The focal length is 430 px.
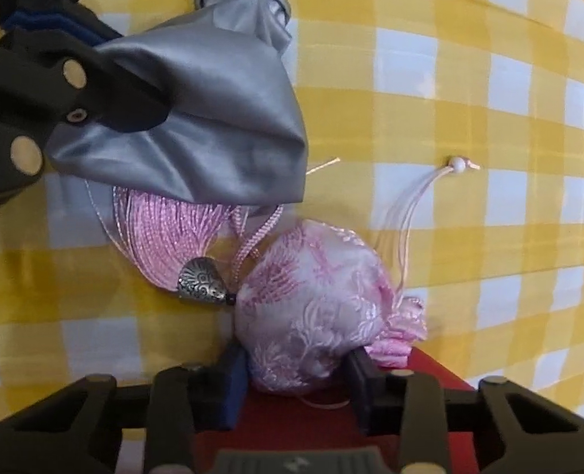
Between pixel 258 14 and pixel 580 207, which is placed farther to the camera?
pixel 580 207

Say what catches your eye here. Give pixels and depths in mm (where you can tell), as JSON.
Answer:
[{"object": "red box", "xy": [305, 419]}, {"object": "pink tassel", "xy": [168, 230], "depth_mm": 141}, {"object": "sachet", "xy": [317, 316], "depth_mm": 134}]

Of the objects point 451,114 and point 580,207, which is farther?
point 580,207

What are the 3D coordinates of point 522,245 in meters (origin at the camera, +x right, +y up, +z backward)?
(0.116, -0.004, -0.195)

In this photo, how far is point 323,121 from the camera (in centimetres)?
15.5

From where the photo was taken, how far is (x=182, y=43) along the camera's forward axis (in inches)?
3.94

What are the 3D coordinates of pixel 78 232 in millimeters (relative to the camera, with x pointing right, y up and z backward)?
(-74, 2, -137)

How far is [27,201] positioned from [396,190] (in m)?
0.14

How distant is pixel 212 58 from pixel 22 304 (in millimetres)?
109

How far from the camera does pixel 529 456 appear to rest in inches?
2.30

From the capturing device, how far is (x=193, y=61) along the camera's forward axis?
102 mm

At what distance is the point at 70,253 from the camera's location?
0.14 metres

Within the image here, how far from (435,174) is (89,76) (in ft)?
0.45

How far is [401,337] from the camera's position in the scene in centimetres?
15.9

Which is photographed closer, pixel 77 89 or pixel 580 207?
pixel 77 89

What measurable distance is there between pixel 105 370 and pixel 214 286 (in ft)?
0.18

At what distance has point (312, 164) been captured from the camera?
157 millimetres

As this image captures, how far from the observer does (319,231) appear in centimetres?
14.6
